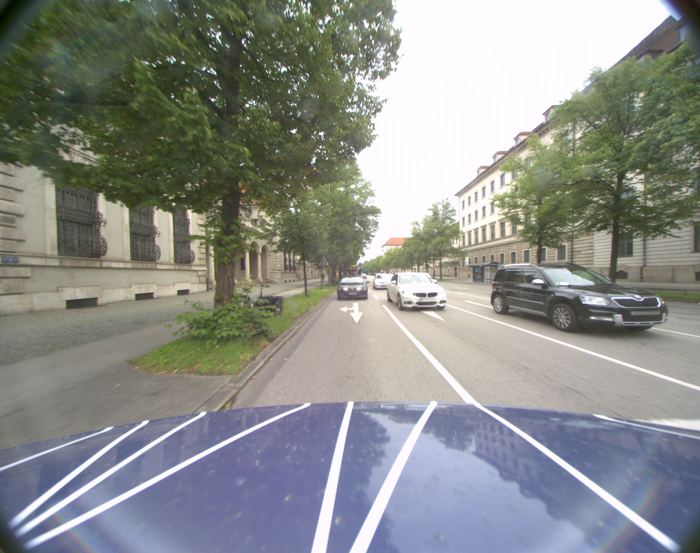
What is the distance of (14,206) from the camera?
27.6ft

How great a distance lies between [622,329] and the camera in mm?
5927

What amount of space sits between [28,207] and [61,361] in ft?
27.8

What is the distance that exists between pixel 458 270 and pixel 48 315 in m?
64.8

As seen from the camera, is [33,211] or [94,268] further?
[94,268]

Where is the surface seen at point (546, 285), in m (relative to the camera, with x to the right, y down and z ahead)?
(6.12, 0.18, 7.70)

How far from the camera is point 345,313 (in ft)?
32.7

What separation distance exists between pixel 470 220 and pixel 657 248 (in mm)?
35321

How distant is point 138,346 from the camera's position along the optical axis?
5.42m

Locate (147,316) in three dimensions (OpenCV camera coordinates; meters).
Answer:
(-7.94, 1.43, 9.59)

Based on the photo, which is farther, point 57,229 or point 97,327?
point 57,229

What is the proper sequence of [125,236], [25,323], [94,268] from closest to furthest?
[25,323], [94,268], [125,236]

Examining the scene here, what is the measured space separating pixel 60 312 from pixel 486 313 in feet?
53.7

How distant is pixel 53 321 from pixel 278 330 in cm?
883

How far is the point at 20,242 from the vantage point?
8555mm

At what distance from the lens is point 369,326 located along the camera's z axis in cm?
769

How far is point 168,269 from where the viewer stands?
49.8 ft

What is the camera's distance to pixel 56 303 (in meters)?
9.53

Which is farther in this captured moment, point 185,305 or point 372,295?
point 372,295

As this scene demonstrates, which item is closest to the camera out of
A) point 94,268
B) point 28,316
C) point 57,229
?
point 28,316

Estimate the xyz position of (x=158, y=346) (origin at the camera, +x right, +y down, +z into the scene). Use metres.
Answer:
(-4.29, 1.49, 5.47)

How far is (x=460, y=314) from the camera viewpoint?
366 inches

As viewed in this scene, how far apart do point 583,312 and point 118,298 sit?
17846 millimetres
